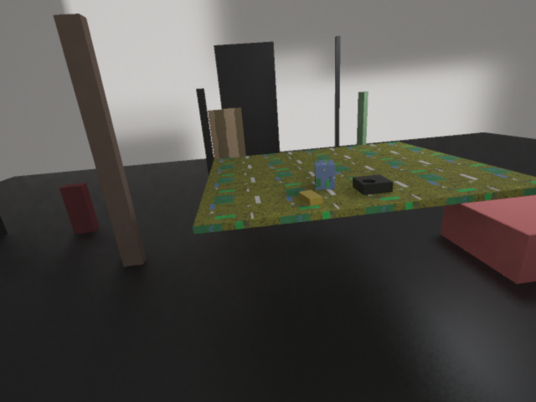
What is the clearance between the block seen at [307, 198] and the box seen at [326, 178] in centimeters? 8
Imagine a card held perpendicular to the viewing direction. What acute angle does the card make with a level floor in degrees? 70
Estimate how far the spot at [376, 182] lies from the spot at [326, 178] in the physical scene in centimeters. 18
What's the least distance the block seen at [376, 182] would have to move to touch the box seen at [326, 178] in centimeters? 7
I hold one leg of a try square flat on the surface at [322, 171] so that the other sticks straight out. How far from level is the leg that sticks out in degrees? 0
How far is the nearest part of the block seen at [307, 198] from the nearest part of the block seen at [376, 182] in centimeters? 17
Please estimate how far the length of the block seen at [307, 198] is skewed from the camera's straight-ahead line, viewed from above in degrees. 17
